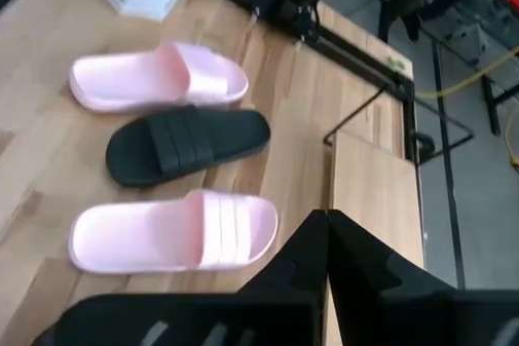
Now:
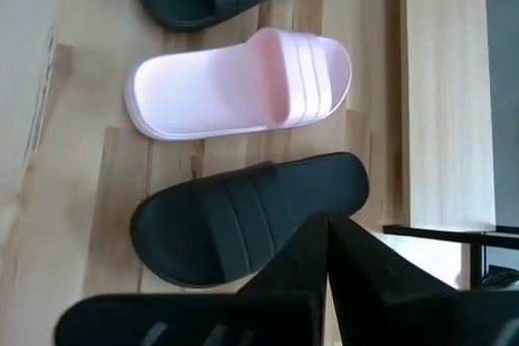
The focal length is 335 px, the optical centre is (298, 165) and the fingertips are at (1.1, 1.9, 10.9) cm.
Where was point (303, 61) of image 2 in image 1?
[224, 217]
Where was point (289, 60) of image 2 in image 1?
[209, 215]
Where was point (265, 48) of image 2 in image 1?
[193, 205]
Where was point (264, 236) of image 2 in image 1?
out of view
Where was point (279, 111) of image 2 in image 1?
[197, 255]
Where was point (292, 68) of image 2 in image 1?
[211, 222]
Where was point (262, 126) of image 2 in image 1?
[182, 266]
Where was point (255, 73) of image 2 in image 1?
[185, 223]
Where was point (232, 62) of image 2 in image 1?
[169, 212]
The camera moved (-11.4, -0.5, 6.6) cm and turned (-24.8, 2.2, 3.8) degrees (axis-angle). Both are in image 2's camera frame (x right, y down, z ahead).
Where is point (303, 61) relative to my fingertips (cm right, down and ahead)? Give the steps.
Match in image 1: (224, 217)
Lens distortion: small
Without the rotation = (224, 217) rotated by (24.8, -2.2, -3.8) degrees = (207, 75)
Shift in x = 207 - 303 = -96 px
Pixels from centre = 207 - 298 = -91 px
Depth = (focal length * move right - pixels from centre * move ahead) / shift = (335 * (-11.4) - (-91) * 6.6) / (-96) = (-3819 - (-600.6)) / (-96) = -3218.4 / (-96) = 33.5 cm
Right of the camera = (x - centre x) * depth / focal length = (303 - 298) * 33.5 / 335 = 0.5 cm
Down from the camera = (y - centre y) * depth / focal length = (61 - 165) * 33.5 / 335 = -10.4 cm
Offset = (right, down, depth) - fingertips = (0.5, -10.4, 33.5) - (1.1, 1.9, 10.9) = (-0.6, -12.3, 22.6) cm
Between the fingers? no
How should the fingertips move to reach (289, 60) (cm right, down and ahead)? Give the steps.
Match in image 1: (209, 215)
Lens distortion: small
Without the rotation = (209, 215) rotated by (24.8, -2.2, -3.8) degrees = (191, 73)
Shift in x = 191 - 289 = -98 px
Pixels from centre = 191 - 298 = -107 px
Depth = (focal length * move right - pixels from centre * move ahead) / shift = (335 * (-11.4) - (-107) * 6.6) / (-98) = (-3819 - (-706.2)) / (-98) = -3112.8 / (-98) = 31.8 cm
Right of the camera ~ -0.9 cm
Down from the camera ~ -10.1 cm
Offset = (right, down, depth) - fingertips = (-0.9, -10.1, 31.8) - (1.1, 1.9, 10.9) = (-2.0, -12.0, 20.9) cm
Between the fingers? no
